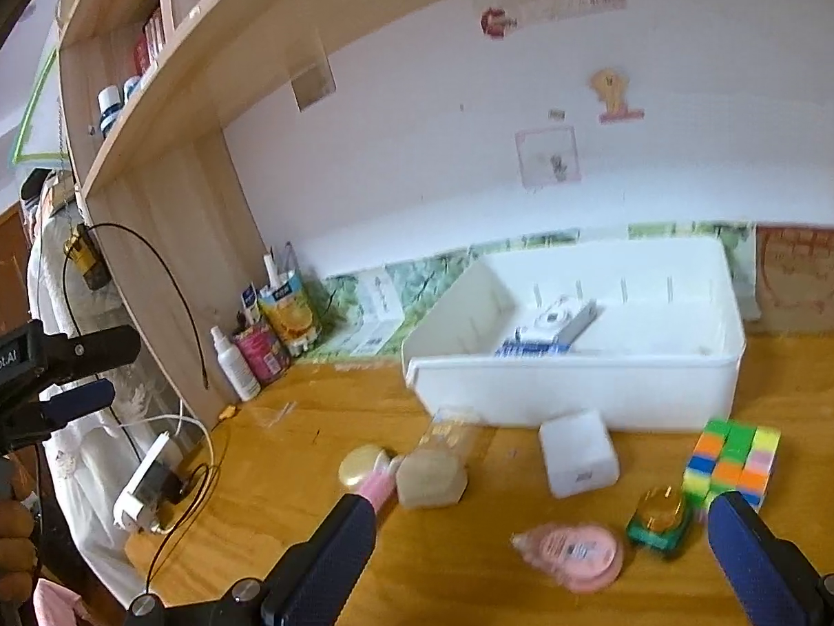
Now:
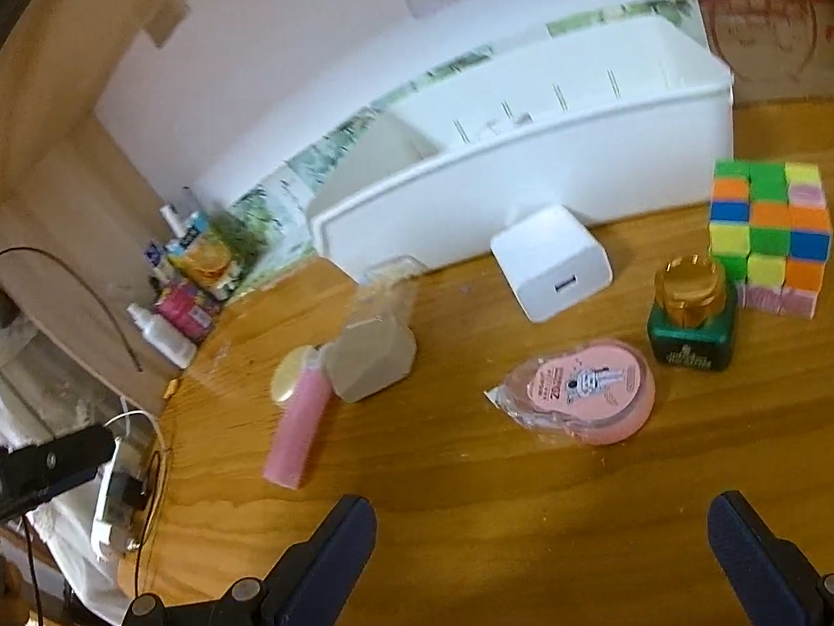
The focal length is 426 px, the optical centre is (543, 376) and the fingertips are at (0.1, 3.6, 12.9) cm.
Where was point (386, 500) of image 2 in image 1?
[420, 587]
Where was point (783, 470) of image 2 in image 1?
out of view
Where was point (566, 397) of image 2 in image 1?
[564, 556]
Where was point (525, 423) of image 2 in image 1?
[532, 564]
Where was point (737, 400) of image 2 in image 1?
[673, 585]
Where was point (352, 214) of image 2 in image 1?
[441, 370]
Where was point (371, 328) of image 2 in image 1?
[437, 459]
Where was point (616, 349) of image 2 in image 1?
[604, 532]
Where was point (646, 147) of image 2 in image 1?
[666, 391]
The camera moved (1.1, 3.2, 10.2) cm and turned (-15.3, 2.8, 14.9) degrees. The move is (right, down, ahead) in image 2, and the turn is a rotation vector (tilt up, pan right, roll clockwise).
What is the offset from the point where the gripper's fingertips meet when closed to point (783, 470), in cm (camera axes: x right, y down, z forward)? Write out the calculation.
In image 1: out of view, so can't triangulate
Depth by eye ≈ 14.9 cm
Right of the camera ≈ 9.6 cm
Down from the camera ≈ 3.8 cm
From the fingertips = (right, down, depth) - fingertips = (9.6, 3.8, 14.9) - (0.1, 3.6, 12.9) = (9.5, 0.2, 2.0) cm
Would the fingertips close on that exact spot? no
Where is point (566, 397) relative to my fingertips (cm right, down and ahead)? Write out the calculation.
In image 1: (564, 556)
Lens distortion: too large to triangulate
Depth by eye ≈ 18.5 cm
Right of the camera = (x - centre x) × depth / focal length = (566 - 543) × 18.5 / 426 = 1.0 cm
Down from the camera = (y - centre y) × depth / focal length = (397 - 376) × 18.5 / 426 = 0.9 cm
From the fingertips = (right, down, depth) - fingertips = (1.0, 0.9, 18.5) - (0.1, 3.6, 12.9) = (0.9, -2.7, 5.6) cm
Would the fingertips close on that exact spot? no
